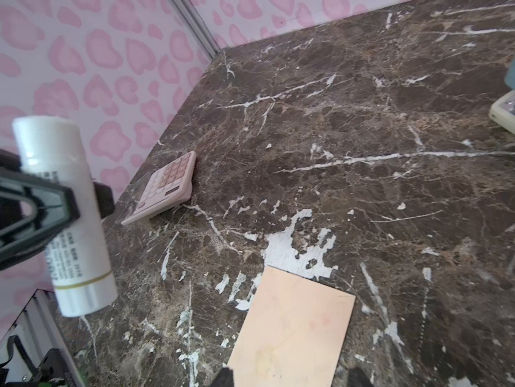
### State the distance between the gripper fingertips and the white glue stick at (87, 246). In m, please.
Distance is 0.11 m.

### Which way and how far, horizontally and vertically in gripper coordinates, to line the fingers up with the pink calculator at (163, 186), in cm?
It's 22 cm left and 6 cm down.

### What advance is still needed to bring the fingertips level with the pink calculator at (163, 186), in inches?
Around 14 in to go.

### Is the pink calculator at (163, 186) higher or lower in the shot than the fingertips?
In the shot, the pink calculator at (163, 186) appears higher than the fingertips.

